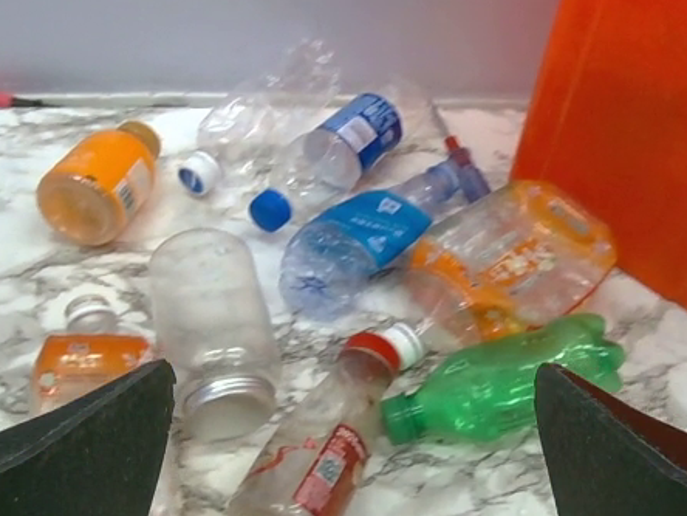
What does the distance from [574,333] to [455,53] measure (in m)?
0.39

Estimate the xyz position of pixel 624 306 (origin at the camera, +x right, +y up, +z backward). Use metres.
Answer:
(0.234, -0.040, -0.490)

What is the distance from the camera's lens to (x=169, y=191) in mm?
537

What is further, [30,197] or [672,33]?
[30,197]

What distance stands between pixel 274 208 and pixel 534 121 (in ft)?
0.77

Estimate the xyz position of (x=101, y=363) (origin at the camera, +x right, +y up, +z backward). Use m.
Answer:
(-0.137, -0.060, -0.349)

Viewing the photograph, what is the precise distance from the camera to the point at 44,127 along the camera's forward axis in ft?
1.91

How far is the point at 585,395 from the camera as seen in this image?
0.370 ft

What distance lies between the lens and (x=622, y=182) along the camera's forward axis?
0.48 m

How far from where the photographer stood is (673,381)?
44.0cm

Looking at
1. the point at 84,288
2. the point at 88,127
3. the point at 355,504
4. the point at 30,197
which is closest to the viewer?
the point at 355,504

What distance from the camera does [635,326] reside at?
476 millimetres

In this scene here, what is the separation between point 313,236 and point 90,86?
0.33m

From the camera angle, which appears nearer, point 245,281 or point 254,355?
point 254,355

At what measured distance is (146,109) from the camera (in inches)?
24.53

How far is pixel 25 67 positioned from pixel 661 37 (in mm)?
559

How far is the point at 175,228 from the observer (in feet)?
1.66

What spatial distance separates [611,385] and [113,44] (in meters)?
0.54

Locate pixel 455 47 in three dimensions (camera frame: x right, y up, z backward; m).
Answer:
(0.120, 0.223, -0.653)

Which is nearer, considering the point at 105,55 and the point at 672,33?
the point at 672,33

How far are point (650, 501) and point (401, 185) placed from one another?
0.44 m

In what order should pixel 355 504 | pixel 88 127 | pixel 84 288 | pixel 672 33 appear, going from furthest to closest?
pixel 88 127
pixel 84 288
pixel 672 33
pixel 355 504

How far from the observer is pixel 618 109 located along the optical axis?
45.2 cm
